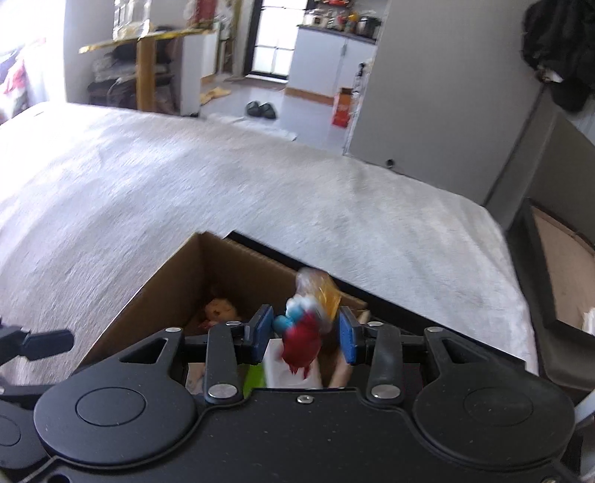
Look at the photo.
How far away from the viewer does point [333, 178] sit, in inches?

21.0 inches.

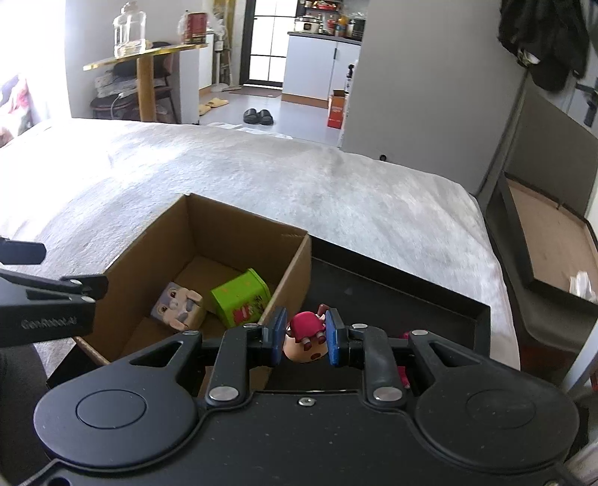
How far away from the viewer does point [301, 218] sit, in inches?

18.0 inches.

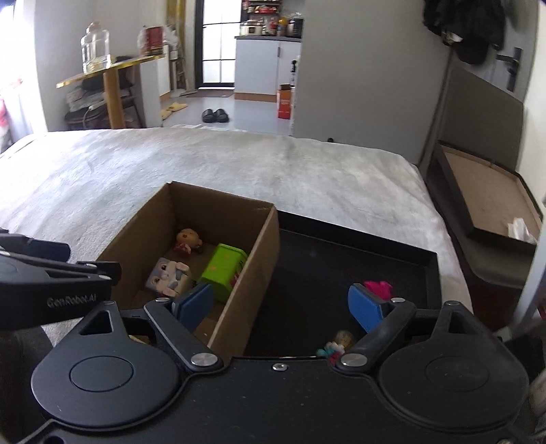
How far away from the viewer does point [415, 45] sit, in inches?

41.4 inches.

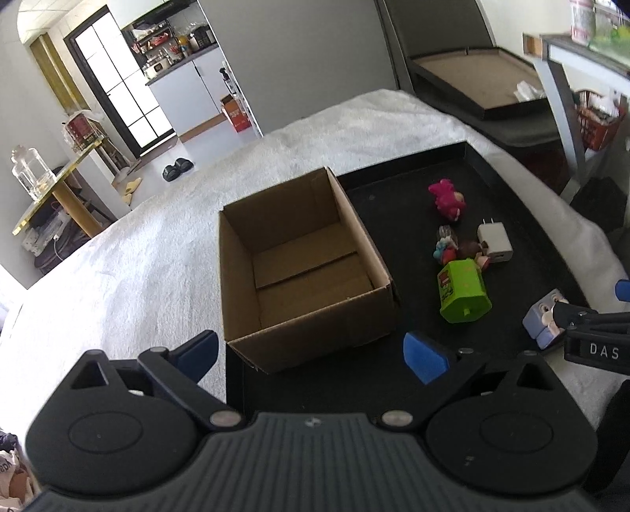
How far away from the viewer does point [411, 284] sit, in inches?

12.9 inches.

